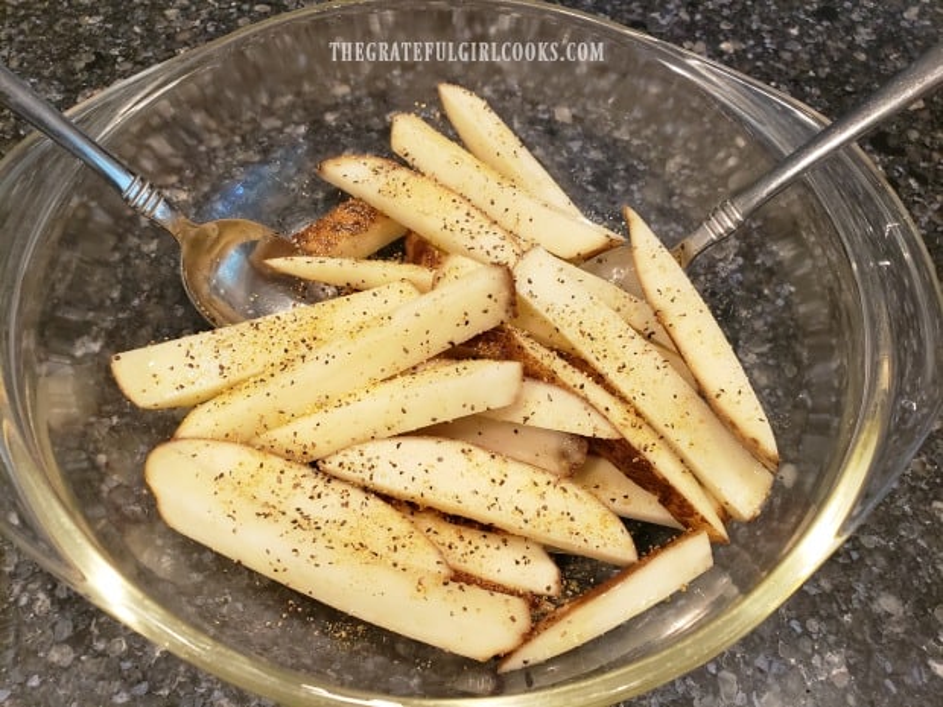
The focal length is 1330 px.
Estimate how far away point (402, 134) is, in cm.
40.2
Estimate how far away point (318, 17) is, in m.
0.425
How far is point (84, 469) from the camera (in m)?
0.363
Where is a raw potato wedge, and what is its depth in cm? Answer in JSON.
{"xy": [329, 543], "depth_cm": 33.2}
